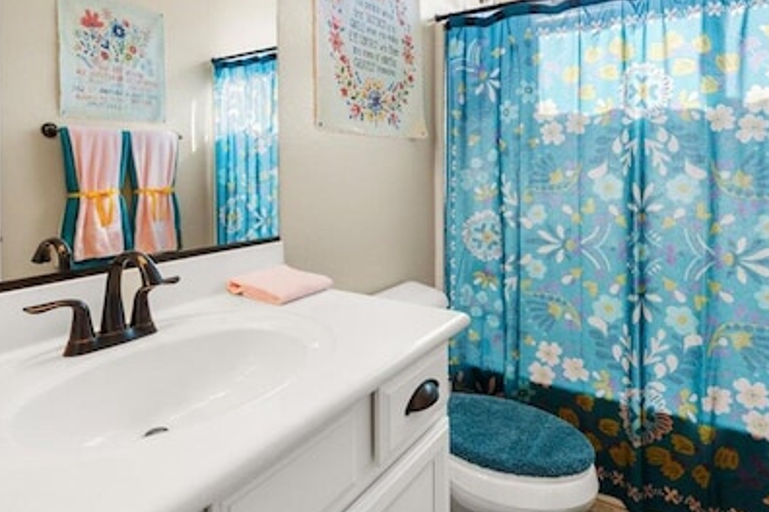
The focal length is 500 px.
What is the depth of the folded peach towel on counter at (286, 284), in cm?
114.1
